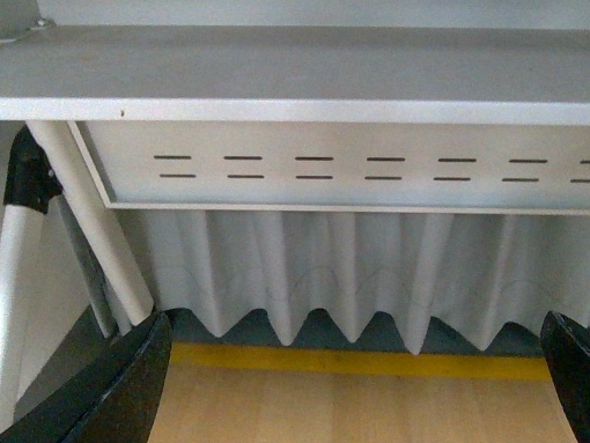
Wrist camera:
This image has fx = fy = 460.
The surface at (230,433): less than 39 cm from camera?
No
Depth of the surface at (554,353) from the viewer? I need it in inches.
3.6 in
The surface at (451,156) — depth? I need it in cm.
52.7 cm
